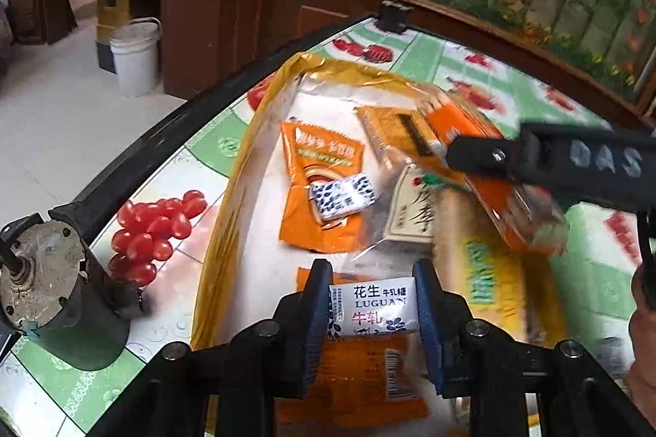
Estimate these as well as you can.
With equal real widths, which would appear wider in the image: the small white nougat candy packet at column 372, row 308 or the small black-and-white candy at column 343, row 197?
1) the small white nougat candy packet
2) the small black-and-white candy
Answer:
1
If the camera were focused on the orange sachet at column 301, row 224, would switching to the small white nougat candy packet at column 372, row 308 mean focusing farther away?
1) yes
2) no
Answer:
2
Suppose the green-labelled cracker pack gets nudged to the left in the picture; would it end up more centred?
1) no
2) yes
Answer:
2
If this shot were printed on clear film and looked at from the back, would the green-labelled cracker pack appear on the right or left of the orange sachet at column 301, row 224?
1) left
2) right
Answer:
1
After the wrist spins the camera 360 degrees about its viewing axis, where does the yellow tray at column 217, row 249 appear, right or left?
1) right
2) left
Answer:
2
